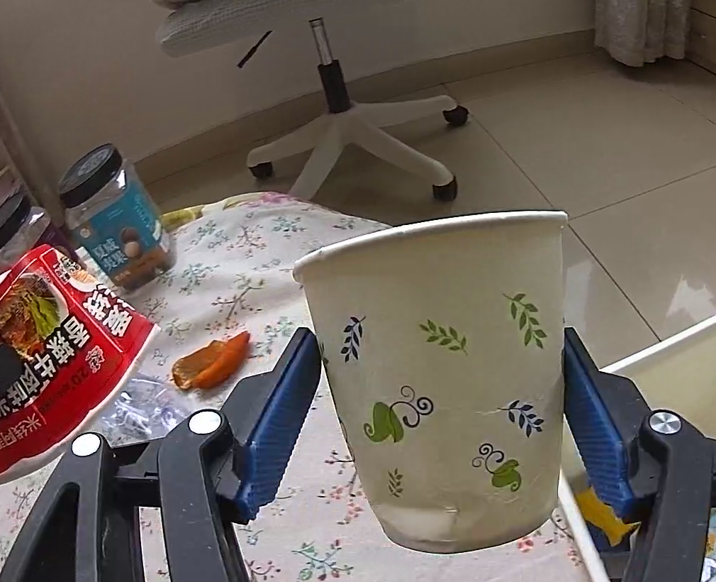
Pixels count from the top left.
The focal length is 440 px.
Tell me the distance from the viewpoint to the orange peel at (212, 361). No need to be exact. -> Estimated at 0.38 m.
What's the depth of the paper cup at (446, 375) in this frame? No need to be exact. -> Around 0.09 m.
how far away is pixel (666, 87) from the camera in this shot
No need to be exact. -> 0.96 m or so.
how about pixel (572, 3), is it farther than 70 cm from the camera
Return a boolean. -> True
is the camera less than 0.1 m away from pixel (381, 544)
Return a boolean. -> False
